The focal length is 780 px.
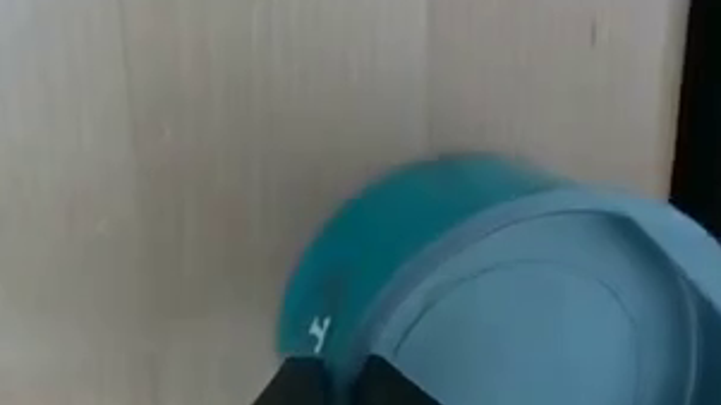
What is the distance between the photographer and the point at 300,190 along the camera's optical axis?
114 millimetres

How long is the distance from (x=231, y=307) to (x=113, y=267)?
1.9cm

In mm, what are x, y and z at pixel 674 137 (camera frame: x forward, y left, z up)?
(130, -48, 10)

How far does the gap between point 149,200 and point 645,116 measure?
0.077 meters

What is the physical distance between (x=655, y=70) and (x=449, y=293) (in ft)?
0.157

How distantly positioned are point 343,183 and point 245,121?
0.017m

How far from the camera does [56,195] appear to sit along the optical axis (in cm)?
10.4

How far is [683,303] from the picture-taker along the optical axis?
0.388 ft

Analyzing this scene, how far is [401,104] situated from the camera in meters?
0.115

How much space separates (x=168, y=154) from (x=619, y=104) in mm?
69

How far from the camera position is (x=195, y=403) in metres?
0.117

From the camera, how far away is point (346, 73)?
0.368 feet

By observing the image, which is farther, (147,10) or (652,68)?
(652,68)

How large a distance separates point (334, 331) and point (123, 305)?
32 mm

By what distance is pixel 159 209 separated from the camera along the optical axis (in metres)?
0.109

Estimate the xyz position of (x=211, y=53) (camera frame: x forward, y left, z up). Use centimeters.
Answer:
(10.6, 2.1, 2.0)

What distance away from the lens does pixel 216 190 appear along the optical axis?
11.0 centimetres

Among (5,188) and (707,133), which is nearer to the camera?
(5,188)

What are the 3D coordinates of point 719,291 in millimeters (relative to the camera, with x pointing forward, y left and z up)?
(113, -49, -12)

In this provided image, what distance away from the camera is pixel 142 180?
0.107m
